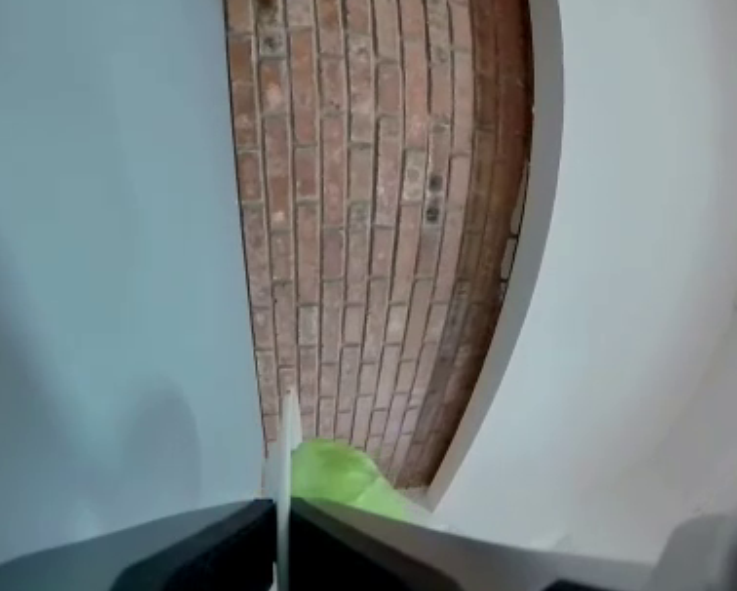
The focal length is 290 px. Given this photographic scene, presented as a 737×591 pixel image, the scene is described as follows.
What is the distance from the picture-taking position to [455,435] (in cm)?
96.2

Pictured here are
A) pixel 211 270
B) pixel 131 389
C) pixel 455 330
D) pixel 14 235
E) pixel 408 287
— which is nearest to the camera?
pixel 14 235

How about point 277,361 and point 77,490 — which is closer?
point 77,490

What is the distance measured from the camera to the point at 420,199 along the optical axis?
68.9 cm

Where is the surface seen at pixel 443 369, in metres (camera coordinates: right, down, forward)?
(0.230, 0.214, 0.885)

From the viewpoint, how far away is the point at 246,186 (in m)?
0.57

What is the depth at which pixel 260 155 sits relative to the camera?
1.842 ft

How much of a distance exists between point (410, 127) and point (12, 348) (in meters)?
0.72

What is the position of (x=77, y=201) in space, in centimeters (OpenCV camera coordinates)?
(-13.8, -5.7, 10.1)

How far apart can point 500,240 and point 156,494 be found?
0.85 m

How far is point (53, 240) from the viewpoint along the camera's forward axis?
0.08 m

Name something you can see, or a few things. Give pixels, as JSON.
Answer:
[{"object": "cabbage", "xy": [346, 474]}]

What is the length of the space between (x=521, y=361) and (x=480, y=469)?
44.9cm

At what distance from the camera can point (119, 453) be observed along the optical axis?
4.48 inches

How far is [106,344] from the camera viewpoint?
119mm

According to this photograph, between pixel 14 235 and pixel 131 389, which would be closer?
pixel 14 235

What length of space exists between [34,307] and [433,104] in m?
0.75

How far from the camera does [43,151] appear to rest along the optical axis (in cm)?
7.6
